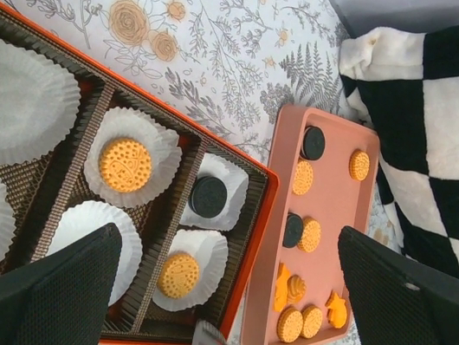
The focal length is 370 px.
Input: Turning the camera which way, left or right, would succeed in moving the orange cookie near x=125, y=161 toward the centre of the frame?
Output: Left
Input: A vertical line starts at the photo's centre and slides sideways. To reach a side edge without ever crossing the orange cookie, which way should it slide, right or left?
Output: Right
